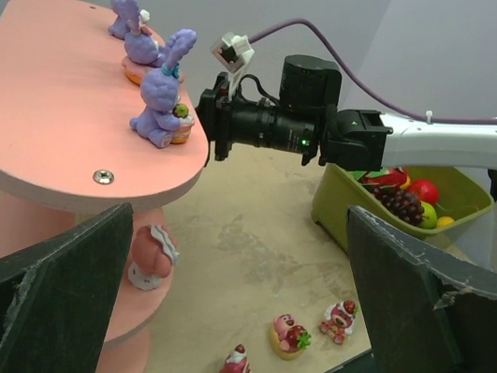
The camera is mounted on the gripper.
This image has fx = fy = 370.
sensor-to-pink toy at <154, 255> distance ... 341 millimeters.
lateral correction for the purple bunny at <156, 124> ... Left.
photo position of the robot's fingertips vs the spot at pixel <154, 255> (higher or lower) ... Higher.
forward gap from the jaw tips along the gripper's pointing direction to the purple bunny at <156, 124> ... 124 millimeters.
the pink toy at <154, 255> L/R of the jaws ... Left.
